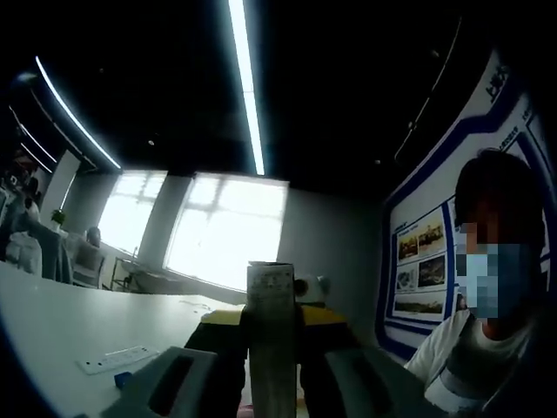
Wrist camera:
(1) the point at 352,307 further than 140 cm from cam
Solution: yes
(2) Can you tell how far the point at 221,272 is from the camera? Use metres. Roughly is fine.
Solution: 2.58 m.
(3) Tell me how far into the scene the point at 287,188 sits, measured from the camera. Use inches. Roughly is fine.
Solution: 116 in.
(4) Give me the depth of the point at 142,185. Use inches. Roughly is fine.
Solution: About 128 in from the camera.
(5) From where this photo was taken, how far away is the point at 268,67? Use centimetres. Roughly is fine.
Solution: Around 142 cm.
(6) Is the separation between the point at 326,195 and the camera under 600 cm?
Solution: yes
